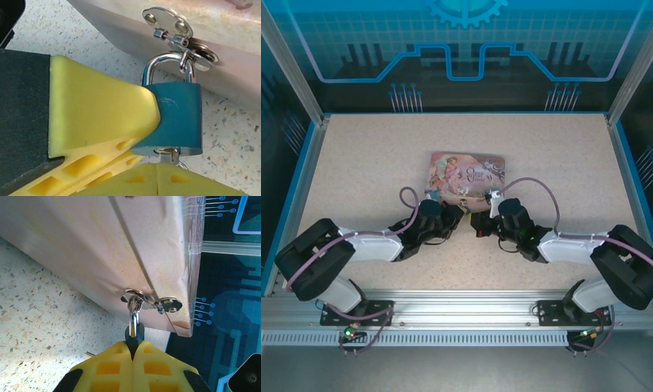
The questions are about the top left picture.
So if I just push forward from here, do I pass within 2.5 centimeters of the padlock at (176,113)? Yes.
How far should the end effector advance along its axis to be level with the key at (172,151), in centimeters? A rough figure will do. 1 centimeter.
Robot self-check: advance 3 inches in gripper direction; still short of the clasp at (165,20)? No.
